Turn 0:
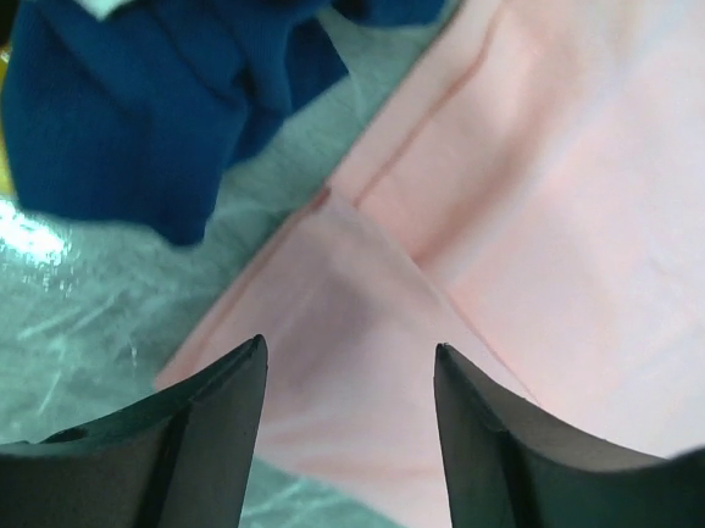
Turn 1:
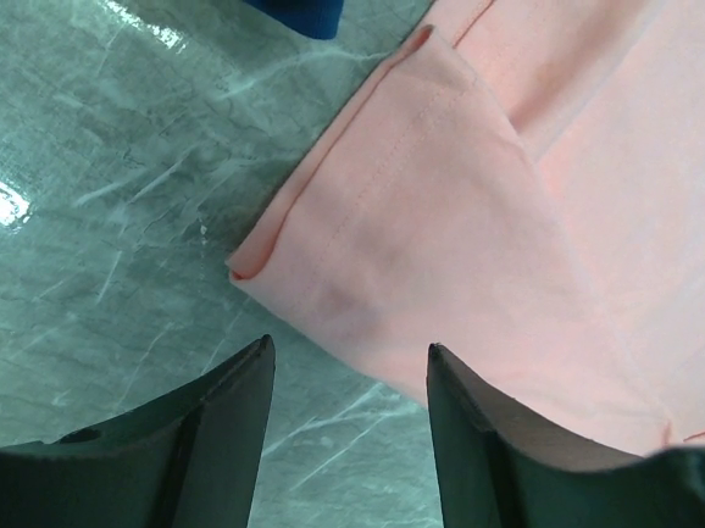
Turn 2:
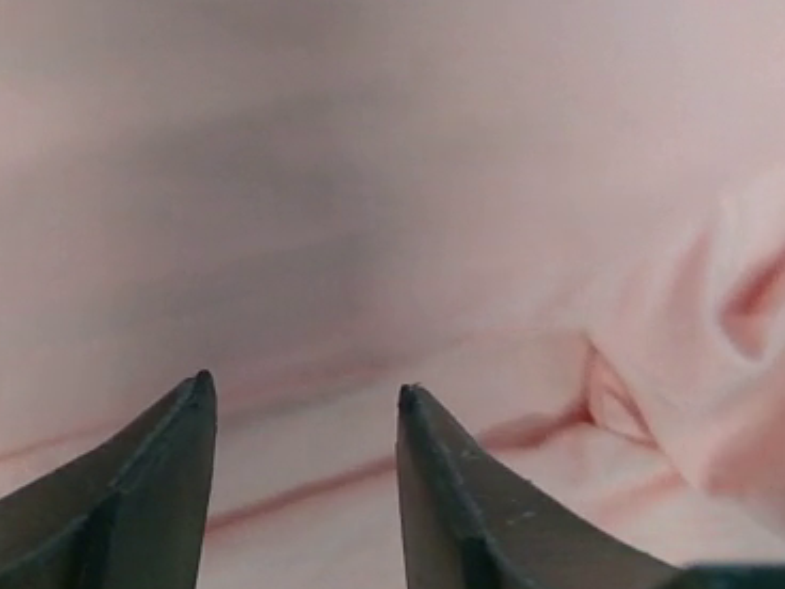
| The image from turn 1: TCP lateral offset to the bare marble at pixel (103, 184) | 0.08 meters left. |
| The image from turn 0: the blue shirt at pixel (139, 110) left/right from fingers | 0.05 meters left. |
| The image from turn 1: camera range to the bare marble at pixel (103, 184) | 0.15 meters. |
